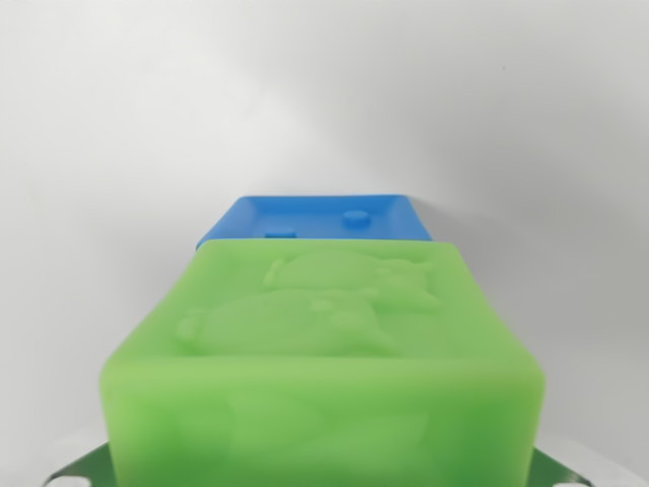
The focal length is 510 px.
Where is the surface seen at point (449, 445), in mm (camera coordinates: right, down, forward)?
(15, 26, 67)

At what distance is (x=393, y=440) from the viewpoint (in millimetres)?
65

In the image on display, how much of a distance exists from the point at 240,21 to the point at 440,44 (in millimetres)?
58

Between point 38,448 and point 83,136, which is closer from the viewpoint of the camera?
point 83,136

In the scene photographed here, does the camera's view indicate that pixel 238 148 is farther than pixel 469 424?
Yes

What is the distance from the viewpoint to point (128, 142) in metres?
0.157

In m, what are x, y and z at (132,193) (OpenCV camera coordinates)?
(-0.063, -0.016, 0.162)

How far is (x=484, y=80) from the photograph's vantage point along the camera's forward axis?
5.97 inches

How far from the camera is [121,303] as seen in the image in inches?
6.78

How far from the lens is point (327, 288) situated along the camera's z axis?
0.081m

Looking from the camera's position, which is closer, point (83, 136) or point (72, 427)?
point (83, 136)

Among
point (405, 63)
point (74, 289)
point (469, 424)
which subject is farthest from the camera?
point (74, 289)

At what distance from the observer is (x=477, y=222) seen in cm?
16.4

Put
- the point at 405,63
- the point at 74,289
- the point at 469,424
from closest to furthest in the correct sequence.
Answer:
the point at 469,424 < the point at 405,63 < the point at 74,289

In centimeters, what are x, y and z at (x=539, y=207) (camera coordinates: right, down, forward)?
(6.5, -1.2, 16.3)

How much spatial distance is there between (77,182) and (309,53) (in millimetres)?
82

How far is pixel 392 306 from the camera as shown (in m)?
0.077

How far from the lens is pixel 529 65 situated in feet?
0.494

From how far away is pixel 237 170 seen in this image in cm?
16.0

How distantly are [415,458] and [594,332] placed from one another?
133 millimetres

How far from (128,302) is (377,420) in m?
0.131

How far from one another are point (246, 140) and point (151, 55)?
0.117 feet
